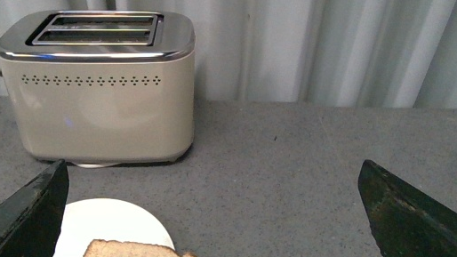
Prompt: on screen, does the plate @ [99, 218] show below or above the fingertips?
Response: Below

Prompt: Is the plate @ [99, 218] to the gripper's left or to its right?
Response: Left

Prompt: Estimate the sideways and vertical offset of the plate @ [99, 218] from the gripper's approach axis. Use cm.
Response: Left by 10.3 cm, then down by 27.7 cm

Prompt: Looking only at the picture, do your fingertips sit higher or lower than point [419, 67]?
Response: Lower

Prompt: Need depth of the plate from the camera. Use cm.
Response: 42.5 cm

